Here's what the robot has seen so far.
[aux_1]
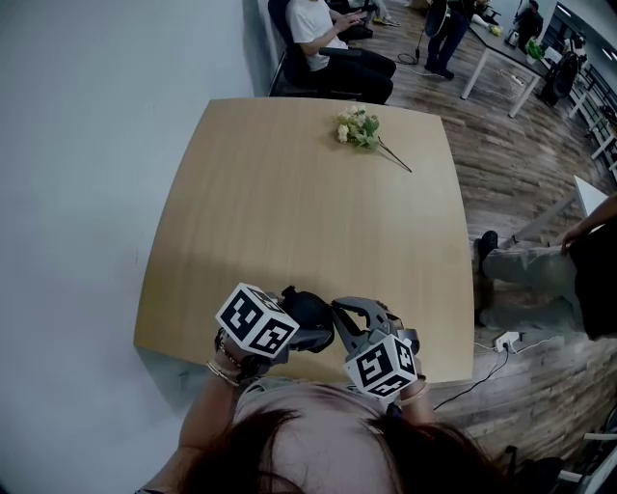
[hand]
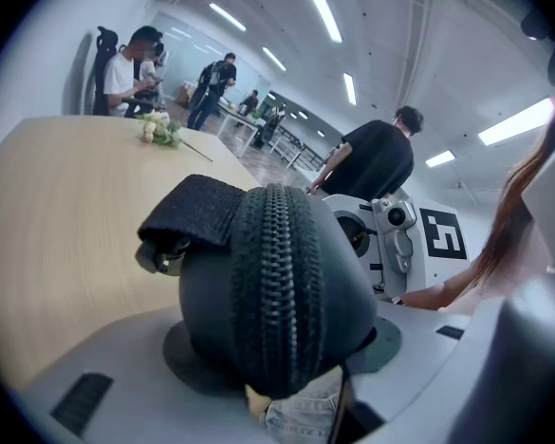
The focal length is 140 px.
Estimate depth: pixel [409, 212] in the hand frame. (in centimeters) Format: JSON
{"value_cm": 9.5}
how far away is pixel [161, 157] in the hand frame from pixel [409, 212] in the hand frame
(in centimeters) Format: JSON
{"value_cm": 58.9}
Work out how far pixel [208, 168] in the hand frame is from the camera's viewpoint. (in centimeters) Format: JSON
{"value_cm": 49.3}
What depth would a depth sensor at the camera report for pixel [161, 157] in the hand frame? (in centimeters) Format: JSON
{"value_cm": 36.8}
